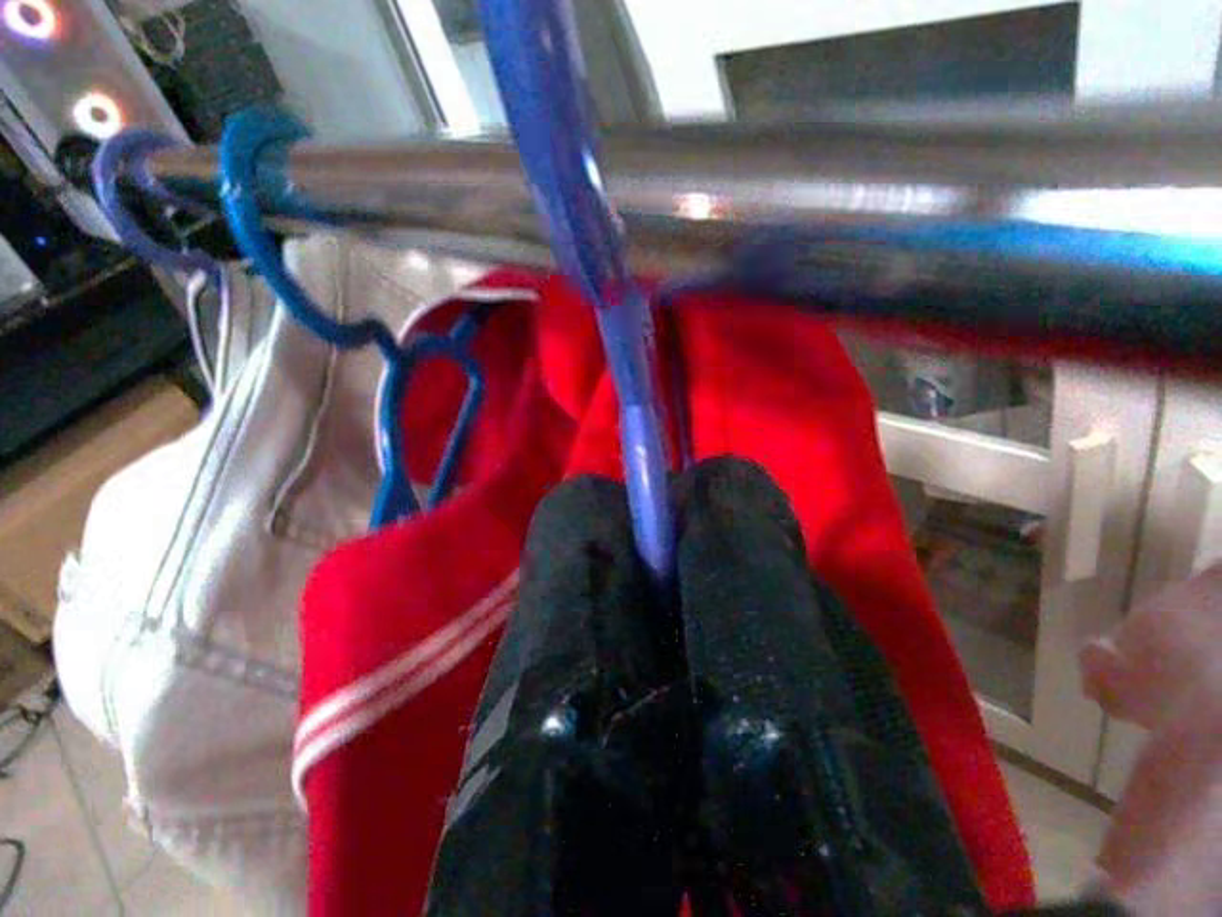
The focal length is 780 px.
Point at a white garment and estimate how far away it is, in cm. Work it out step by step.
Pixel: (205, 535)
Edges: (164, 849), (249, 350)
Span in pixels = √((249 - 164)² + (849 - 350)²) = 506 px
Real span ≈ 16.7 cm
Distance from the camera = focal length × real span / span in pixels = 780 × 16.7 / 506 = 25.7 cm
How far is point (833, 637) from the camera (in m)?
0.066
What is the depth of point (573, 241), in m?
0.073
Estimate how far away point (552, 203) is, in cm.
7.0
